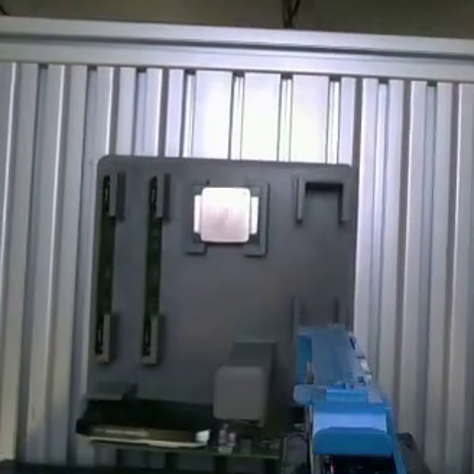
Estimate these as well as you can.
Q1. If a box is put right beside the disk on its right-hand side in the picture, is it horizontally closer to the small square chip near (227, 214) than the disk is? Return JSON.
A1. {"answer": "no"}

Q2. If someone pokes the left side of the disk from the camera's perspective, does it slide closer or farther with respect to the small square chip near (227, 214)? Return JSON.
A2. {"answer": "farther"}

